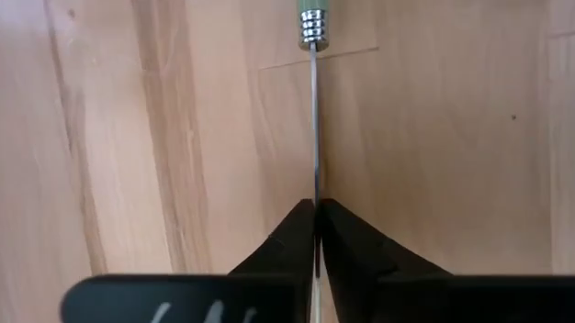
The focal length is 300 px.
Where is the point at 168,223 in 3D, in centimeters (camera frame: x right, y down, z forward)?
(-5.1, 2.7, 12.6)

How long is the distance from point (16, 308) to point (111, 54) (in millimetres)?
156

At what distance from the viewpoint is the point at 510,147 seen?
86mm

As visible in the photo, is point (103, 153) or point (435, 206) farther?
point (103, 153)

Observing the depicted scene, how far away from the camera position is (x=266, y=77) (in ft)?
0.34

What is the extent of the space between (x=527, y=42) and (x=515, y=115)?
0.02 metres

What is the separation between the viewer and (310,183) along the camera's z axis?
4.02 inches

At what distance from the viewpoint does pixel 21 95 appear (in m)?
0.14

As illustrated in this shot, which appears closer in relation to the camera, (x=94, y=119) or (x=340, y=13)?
(x=340, y=13)

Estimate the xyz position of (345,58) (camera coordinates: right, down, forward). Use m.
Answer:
(0.018, -0.033, 0.094)

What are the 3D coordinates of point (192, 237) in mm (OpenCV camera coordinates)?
(-40, 32, 123)

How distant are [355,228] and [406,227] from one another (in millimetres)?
27

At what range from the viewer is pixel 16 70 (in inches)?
5.61

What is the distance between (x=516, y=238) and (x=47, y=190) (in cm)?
19.8

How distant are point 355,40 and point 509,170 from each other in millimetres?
60

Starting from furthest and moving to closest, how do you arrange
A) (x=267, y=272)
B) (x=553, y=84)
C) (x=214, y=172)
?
(x=214, y=172)
(x=553, y=84)
(x=267, y=272)

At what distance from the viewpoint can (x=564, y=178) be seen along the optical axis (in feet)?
0.27

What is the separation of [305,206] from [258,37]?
0.06 meters

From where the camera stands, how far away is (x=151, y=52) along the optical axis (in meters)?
0.12

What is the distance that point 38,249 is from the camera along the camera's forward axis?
0.15 meters

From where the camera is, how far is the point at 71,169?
140mm

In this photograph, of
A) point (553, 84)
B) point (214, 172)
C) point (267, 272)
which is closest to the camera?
point (267, 272)

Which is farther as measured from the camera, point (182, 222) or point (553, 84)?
point (182, 222)
